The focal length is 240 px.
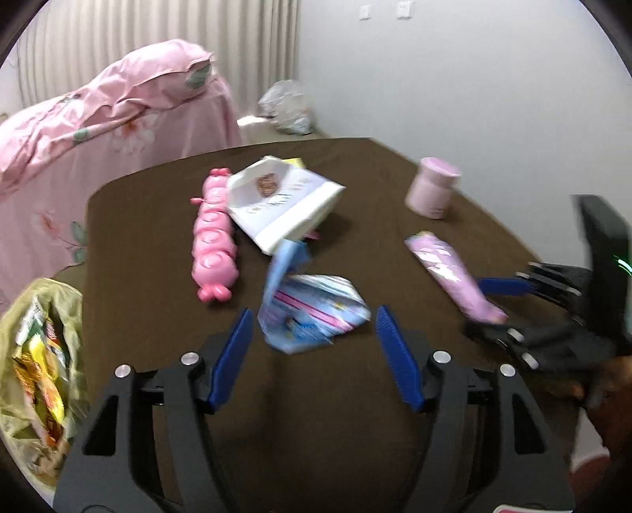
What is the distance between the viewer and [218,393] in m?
0.063

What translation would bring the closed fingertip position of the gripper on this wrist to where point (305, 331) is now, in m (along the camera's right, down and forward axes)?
(-0.005, 0.015, 0.016)

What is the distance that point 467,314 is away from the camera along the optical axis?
170 millimetres

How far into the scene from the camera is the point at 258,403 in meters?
0.114

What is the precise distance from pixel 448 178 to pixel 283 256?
22.6 cm

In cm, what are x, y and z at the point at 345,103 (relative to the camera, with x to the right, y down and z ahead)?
(18.9, -88.3, 124.7)

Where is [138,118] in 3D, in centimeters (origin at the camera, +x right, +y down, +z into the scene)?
(-30.3, -23.1, 29.2)

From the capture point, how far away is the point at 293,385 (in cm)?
12.6

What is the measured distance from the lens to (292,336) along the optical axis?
14.5 cm

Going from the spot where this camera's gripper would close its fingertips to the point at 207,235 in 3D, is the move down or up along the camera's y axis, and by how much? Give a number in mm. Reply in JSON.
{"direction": "up", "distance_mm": 47}

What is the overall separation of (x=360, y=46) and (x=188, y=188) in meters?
1.253

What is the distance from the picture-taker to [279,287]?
162mm

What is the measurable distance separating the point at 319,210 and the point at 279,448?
18.0 cm

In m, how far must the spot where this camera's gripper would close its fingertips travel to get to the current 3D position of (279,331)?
0.029

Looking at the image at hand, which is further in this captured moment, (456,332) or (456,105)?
(456,105)

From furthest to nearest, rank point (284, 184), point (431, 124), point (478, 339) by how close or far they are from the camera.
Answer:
point (431, 124), point (284, 184), point (478, 339)

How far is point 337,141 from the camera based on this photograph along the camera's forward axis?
443mm

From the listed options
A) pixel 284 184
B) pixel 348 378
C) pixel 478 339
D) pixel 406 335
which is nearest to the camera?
pixel 406 335

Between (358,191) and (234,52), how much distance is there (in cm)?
204.9

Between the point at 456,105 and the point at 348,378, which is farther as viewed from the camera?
the point at 456,105

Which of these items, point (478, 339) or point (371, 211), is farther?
point (371, 211)

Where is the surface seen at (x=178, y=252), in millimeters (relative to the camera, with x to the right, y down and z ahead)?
(-115, 1, 185)

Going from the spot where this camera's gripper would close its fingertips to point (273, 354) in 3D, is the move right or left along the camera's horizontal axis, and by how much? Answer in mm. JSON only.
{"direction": "left", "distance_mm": 25}

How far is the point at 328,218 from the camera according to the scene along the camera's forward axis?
0.817 ft

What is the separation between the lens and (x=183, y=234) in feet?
0.658

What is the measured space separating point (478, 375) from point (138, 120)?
0.511 meters

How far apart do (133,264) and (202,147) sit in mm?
303
